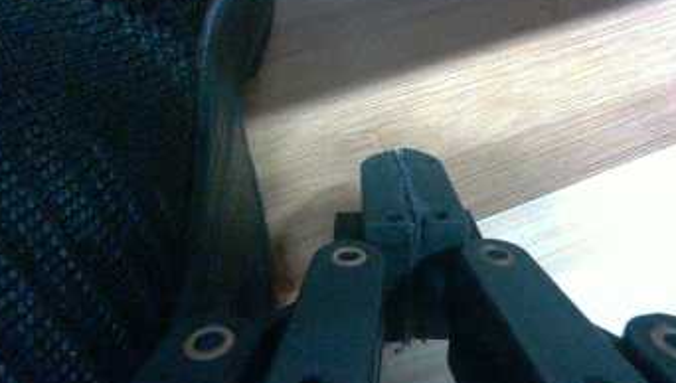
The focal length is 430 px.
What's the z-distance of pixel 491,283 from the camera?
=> I'd estimate 2.5 inches.
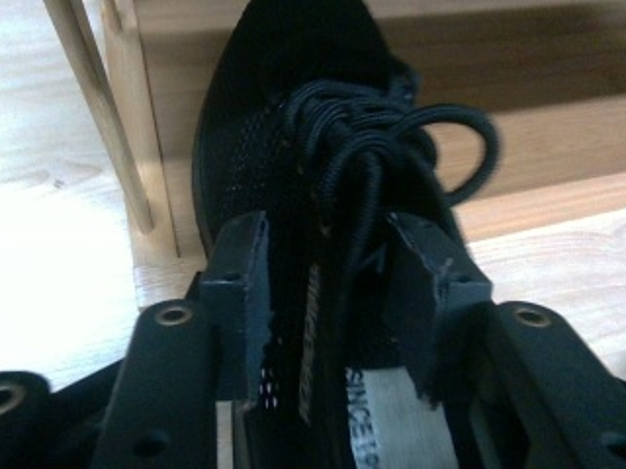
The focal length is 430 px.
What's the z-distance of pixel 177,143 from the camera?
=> I'd estimate 8.9 inches.
